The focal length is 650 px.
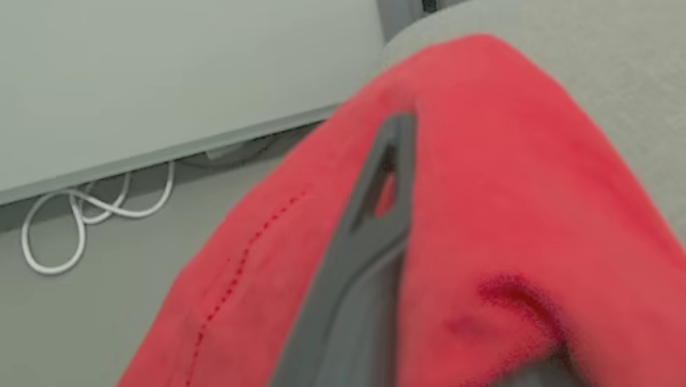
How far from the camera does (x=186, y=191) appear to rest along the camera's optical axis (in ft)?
3.02

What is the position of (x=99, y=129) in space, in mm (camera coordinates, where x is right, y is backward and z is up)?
(-292, -826, 80)

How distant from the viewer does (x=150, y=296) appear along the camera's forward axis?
2.625 ft

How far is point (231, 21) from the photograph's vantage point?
2.474 feet

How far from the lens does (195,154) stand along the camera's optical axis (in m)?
0.95

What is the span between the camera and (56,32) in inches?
28.85

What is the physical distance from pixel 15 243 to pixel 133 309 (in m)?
0.23

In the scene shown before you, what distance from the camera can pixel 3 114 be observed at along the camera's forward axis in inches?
31.18

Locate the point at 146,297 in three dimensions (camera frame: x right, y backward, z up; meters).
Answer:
(-0.222, -0.800, -0.115)

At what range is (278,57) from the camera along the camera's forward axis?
79.6 cm

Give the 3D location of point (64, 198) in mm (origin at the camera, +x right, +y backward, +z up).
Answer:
(-379, -954, -2)

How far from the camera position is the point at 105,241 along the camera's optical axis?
880 mm

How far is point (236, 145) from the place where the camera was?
0.94 meters
